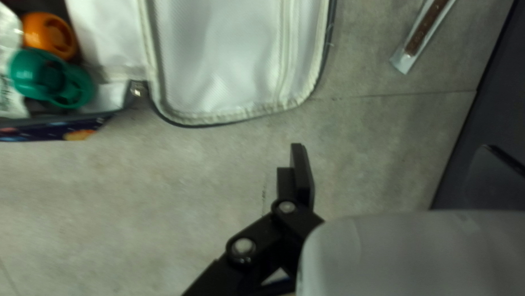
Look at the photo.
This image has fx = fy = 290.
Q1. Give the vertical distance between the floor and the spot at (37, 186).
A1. approximately 0.0cm

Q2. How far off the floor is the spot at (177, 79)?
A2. approximately 4.2cm

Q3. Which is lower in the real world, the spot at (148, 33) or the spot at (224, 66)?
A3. the spot at (224, 66)

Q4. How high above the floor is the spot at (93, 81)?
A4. approximately 4.8cm

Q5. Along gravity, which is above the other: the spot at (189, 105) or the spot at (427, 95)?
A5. the spot at (189, 105)

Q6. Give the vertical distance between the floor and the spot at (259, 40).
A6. approximately 2.5cm

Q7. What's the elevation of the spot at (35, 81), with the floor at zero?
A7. approximately 8.8cm

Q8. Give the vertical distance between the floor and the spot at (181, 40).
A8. approximately 4.3cm

